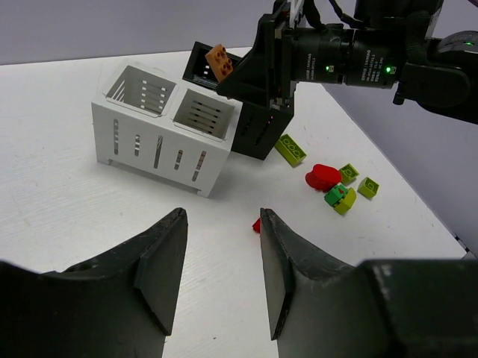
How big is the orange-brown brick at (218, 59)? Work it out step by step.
Physical size ~ 3.6 cm
Opposite edges: (213, 49), (226, 75)
Size in the image = sqrt((226 - 213)**2 + (75 - 49)**2) = 29 px
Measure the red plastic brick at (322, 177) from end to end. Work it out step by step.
Physical size ~ 5.3 cm
Opposite edges: (314, 188), (331, 168)
Size in the image = sqrt((331 - 314)**2 + (188 - 168)**2) = 26 px
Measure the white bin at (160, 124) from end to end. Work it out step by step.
Physical size ~ 18.6 cm
Opposite edges: (91, 103), (230, 149)
Size in the image = sqrt((230 - 91)**2 + (149 - 103)**2) = 146 px
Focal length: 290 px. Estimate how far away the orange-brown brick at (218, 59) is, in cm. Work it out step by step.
Distance from the camera = focal length * physical size / size in the image = 290 * 3.6 / 29 = 36.0 cm
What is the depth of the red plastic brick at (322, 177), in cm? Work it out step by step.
Distance from the camera = focal length * physical size / size in the image = 290 * 5.3 / 26 = 59.1 cm
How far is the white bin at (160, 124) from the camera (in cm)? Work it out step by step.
Distance from the camera = focal length * physical size / size in the image = 290 * 18.6 / 146 = 36.9 cm
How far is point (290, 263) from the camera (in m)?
0.08
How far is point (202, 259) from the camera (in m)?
0.44
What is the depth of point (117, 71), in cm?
41.0
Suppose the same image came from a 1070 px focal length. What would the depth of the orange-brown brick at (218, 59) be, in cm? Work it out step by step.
Distance from the camera = focal length * physical size / size in the image = 1070 * 3.6 / 29 = 132.8 cm
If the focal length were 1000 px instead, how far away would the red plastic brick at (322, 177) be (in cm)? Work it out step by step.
Distance from the camera = focal length * physical size / size in the image = 1000 * 5.3 / 26 = 203.8 cm
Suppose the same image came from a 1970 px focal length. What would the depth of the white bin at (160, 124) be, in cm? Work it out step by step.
Distance from the camera = focal length * physical size / size in the image = 1970 * 18.6 / 146 = 251.0 cm
